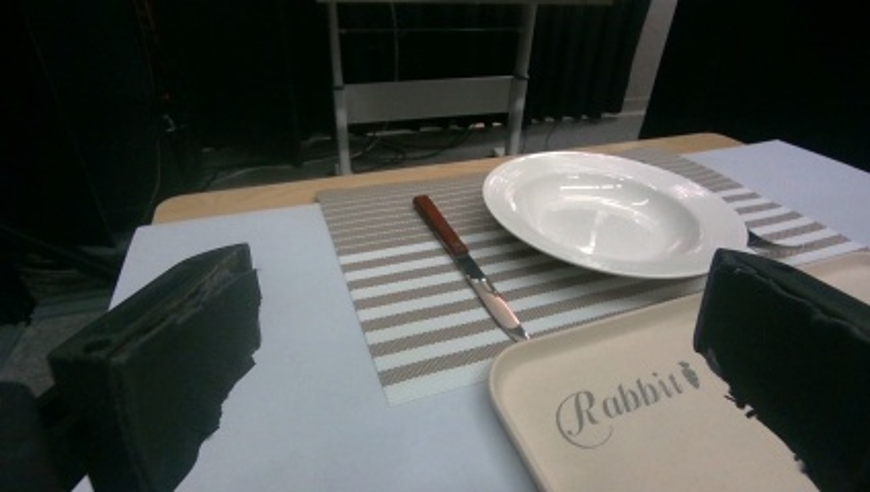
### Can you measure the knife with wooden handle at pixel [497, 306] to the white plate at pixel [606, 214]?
about 7 inches

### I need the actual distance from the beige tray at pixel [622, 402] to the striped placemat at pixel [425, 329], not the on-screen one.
about 5 inches

